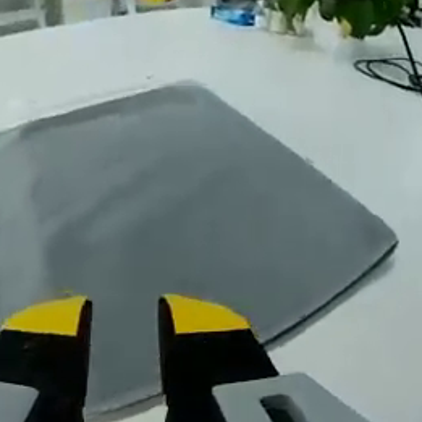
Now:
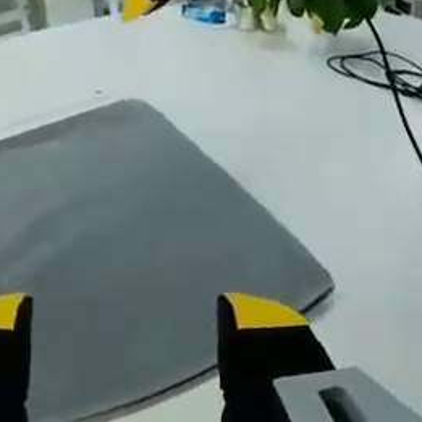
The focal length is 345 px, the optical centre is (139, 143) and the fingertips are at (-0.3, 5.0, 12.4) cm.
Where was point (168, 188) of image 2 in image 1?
[239, 158]
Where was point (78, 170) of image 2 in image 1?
[147, 141]
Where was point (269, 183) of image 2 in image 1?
[325, 159]
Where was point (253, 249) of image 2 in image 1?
[324, 213]
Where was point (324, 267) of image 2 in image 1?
[387, 225]
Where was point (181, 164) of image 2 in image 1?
[244, 139]
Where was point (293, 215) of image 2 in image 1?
[351, 187]
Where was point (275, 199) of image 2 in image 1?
[332, 173]
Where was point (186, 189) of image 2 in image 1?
[252, 162]
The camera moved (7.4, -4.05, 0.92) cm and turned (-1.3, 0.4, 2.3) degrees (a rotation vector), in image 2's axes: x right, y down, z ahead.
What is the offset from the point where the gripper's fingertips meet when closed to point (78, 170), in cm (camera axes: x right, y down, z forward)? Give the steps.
Match in image 1: (147, 141)
Lens distortion: small
Without the rotation = (147, 141) rotated by (1.3, -0.4, -2.3) degrees = (144, 133)
Parallax in x = 144 − 78 = 66 px
Pixels from centre = 144 − 139 = 5 px
Depth = (focal length × move right − pixels from centre × move ahead) / parallax = (345 × 7.4 − 5 × 0.92) / 66 = (2553 − 4.6) / 66 = 2548.4 / 66 = 38.6 cm
Right of the camera = (x − centre x) × depth / focal length = (78 − 139) × 38.6 / 345 = -6.8 cm
Down from the camera = (y − centre y) × depth / focal length = (170 − 143) × 38.6 / 345 = 3.0 cm
Offset = (right, down, depth) − fingertips = (-6.8, 3.0, 38.6) − (-0.3, 5.0, 12.4) = (-6.5, -2.0, 26.2) cm
If I closed now, would that point be between the fingertips? no
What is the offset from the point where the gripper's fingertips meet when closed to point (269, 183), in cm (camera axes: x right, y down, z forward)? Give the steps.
Match in image 1: (325, 159)
Lens distortion: too large to triangulate
Depth by eye ≈ 34.2 cm
Right of the camera ≈ 13.7 cm
Down from the camera ≈ 4.2 cm
Offset = (right, down, depth) − fingertips = (13.7, 4.2, 34.2) − (-0.3, 5.0, 12.4) = (14.0, -0.8, 21.8) cm
If I closed now, would that point be between the fingertips? no
